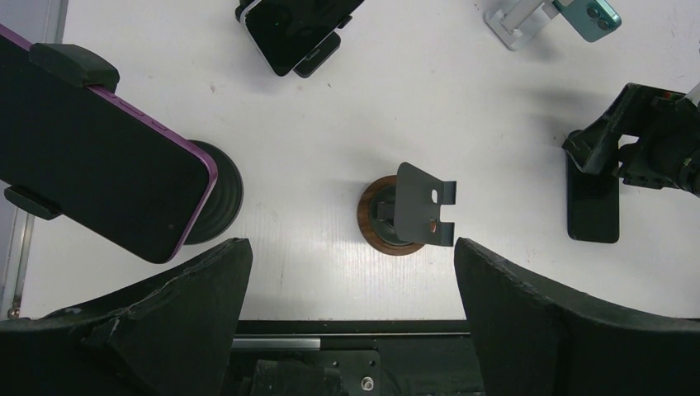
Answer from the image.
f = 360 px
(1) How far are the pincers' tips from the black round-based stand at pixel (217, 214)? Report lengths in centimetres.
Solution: 27 centimeters.
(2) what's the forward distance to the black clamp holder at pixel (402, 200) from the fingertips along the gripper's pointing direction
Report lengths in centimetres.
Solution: 12 centimeters.
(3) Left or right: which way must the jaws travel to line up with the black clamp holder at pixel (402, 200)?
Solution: Right.
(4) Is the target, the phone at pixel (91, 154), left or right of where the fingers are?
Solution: Left.
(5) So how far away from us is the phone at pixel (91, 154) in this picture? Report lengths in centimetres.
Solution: 17 centimeters.
